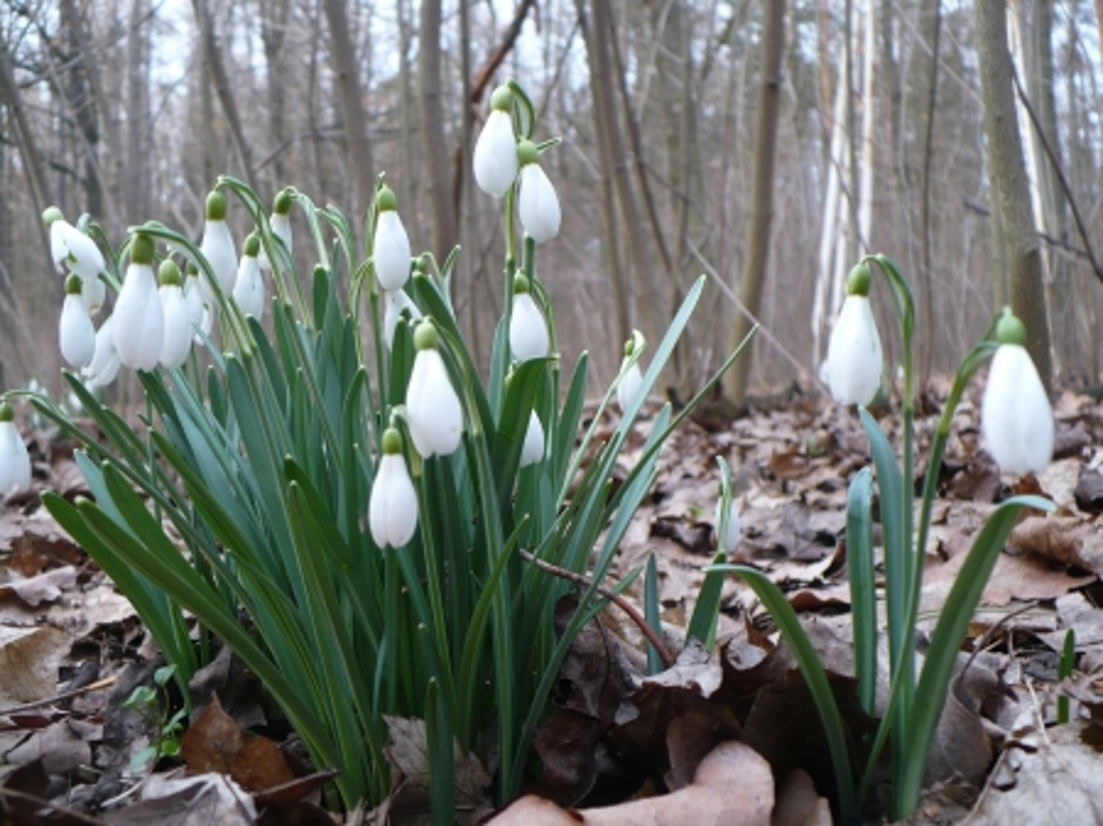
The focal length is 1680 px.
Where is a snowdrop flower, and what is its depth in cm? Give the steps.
Location: (1015, 405)
Endpoints: (1006, 310), (1023, 474)
Apparent size = √((1023 − 1006)² + (474 − 310)²) = 165 px
Physical size ≈ 3.0 cm
Depth = focal length × physical size ÷ apparent size = 1680 × 3.0 ÷ 165 = 30.5 cm
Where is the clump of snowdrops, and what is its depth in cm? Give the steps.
Location: (908, 540)
Endpoints: (859, 814), (898, 270)
Apparent size = √((898 − 859)² + (814 − 270)²) = 545 px
Physical size ≈ 11.2 cm
Depth = focal length × physical size ÷ apparent size = 1680 × 11.2 ÷ 545 = 34.5 cm
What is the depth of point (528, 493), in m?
0.42
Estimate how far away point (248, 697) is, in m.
0.46
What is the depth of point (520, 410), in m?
0.39
